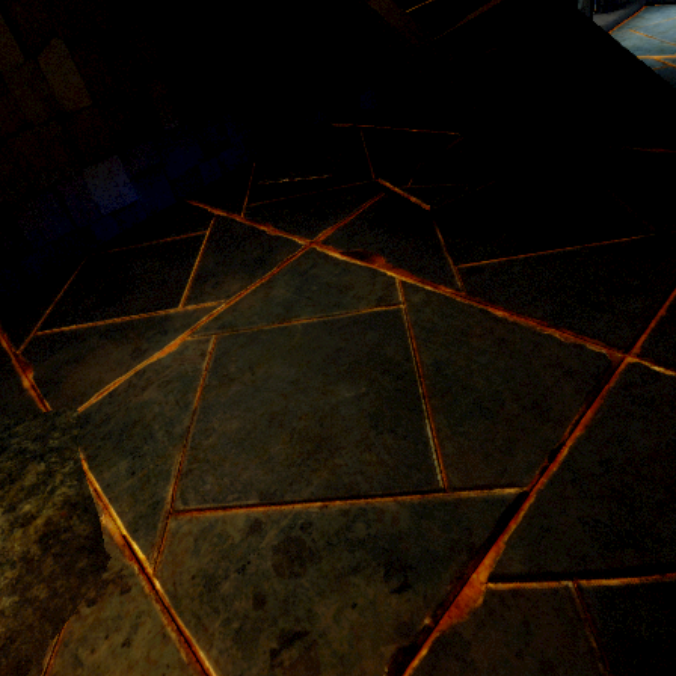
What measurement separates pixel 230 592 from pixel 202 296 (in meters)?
2.64

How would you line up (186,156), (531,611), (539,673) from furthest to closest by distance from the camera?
(186,156) → (531,611) → (539,673)

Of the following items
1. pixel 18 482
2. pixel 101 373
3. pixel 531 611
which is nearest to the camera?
pixel 531 611

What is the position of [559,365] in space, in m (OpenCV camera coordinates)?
(1.32, 0.15, 3.14)

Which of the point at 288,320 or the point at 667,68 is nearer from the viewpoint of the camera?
the point at 288,320

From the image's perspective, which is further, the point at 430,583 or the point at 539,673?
the point at 430,583

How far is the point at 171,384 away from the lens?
3627mm

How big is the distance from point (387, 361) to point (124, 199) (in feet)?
14.1

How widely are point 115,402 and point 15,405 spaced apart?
96 cm

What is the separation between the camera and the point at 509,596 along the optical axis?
230cm

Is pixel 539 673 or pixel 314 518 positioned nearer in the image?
pixel 539 673

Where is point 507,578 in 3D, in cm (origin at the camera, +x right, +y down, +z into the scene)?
(72, 103, 235)

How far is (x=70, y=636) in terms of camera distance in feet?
8.00

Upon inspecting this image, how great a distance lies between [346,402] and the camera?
321cm

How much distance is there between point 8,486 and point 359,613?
7.76ft

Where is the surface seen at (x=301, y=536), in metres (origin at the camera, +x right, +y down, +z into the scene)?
(-0.21, 1.01, 2.62)

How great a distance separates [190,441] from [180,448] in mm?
80

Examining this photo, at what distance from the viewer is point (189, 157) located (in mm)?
6154

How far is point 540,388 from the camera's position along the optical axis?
3043 mm

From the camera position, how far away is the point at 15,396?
386 centimetres

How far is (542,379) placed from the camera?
10.1 feet

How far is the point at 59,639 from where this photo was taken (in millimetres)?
2437

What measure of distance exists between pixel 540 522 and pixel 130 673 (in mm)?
2007
